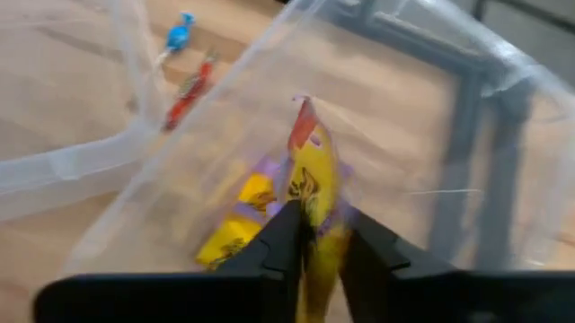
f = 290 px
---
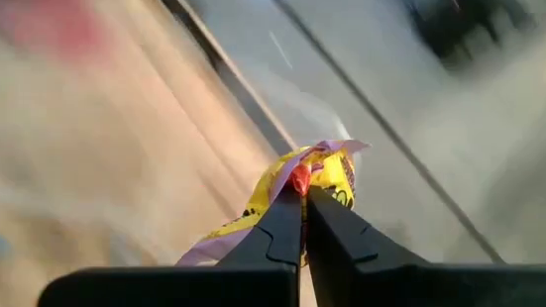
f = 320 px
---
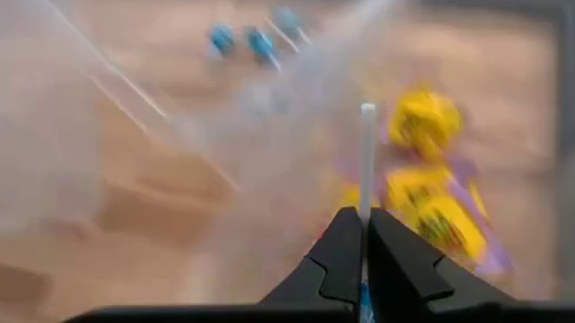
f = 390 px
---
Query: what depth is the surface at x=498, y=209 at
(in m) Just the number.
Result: 0.295
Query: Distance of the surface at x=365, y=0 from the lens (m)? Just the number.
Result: 0.383
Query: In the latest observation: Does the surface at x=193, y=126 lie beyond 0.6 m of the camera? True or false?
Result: false
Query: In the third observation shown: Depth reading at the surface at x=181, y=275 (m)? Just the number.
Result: 0.328
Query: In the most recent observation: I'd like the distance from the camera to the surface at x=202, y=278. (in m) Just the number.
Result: 0.324
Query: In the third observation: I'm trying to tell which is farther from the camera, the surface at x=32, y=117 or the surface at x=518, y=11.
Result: surface at x=32, y=117
